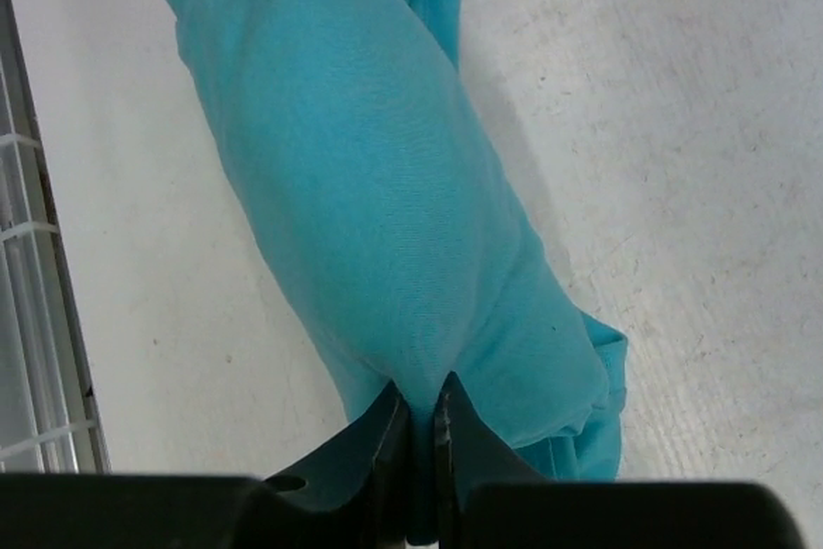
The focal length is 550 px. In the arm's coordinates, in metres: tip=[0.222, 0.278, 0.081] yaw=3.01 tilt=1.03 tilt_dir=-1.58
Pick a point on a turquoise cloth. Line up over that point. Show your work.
Turquoise cloth: at (401, 248)
Going straight down, the gripper lands at: (427, 384)
Error right in the picture ~ -0.002 m
Error up in the picture ~ 0.032 m
Picture right, in the arm's axes = (cos(yaw), sin(yaw)) = (cos(3.01), sin(3.01)) = (-0.991, 0.131)
Picture up, in the arm's axes = (-sin(yaw), cos(yaw)) = (-0.131, -0.991)
Move = error right * picture right + error up * picture up = -0.002 * (-0.991, 0.131) + 0.032 * (-0.131, -0.991) = (-0.002, -0.032) m
Target = tip + move = (0.222, 0.278) + (-0.002, -0.032) = (0.220, 0.246) m
Distance to move = sqrt((-0.002)**2 + (-0.032)**2) = 0.032 m
Lined up already (within 0.02 m)? 0.032 >= 0.02, so no
